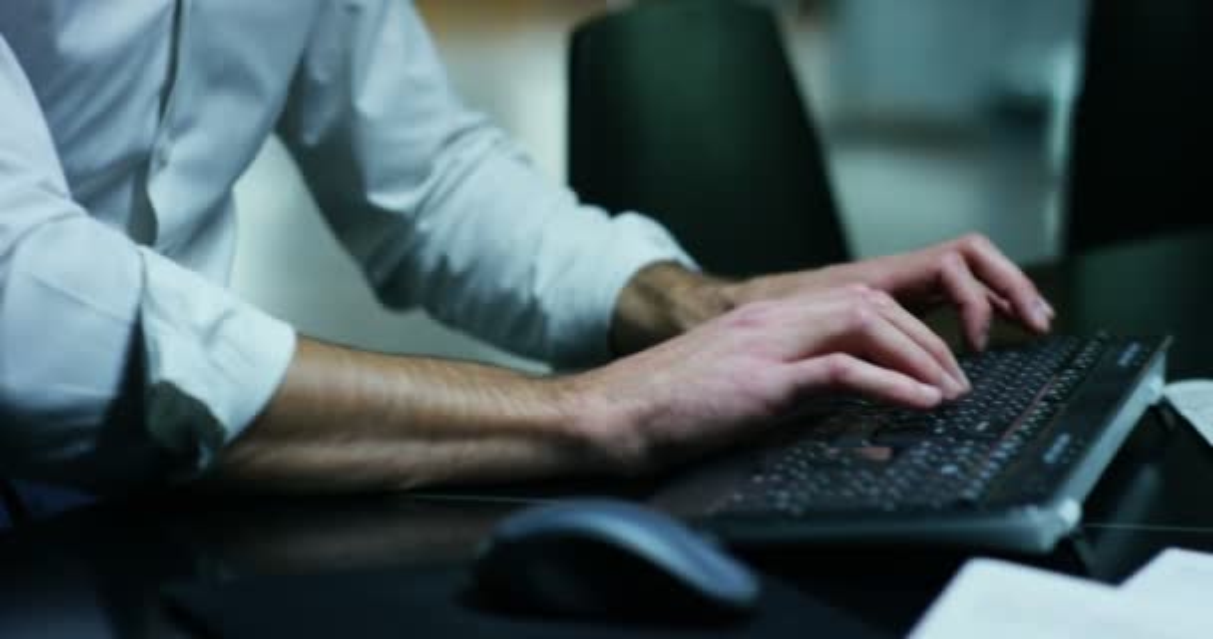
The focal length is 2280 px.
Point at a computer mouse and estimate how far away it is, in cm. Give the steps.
Position in the image: (609, 566)
Edge pixels: (477, 552), (757, 580)
Span in pixels = √((757 - 477)² + (580 - 552)²) = 281 px
Real span ≈ 10.5 cm
Depth = focal length · real span / span in pixels = 2280 · 10.5 / 281 = 85.2 cm
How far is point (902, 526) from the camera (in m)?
0.928
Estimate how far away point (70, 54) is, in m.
1.176
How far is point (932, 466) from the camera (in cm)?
97.0
